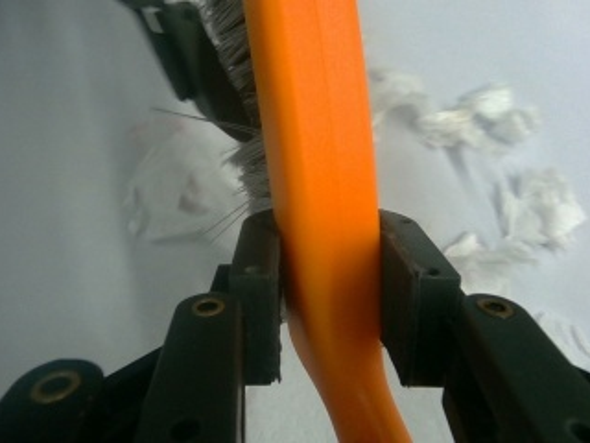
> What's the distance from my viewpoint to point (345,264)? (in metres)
Roughly 0.087 m.
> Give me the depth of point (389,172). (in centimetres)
Maybe 23.6 cm.
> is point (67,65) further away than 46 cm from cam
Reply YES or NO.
NO.
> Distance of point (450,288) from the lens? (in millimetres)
Estimated at 73 mm.
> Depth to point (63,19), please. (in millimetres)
Roughly 213 mm from the viewpoint.
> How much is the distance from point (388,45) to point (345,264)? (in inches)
Best guess: 9.1 in.
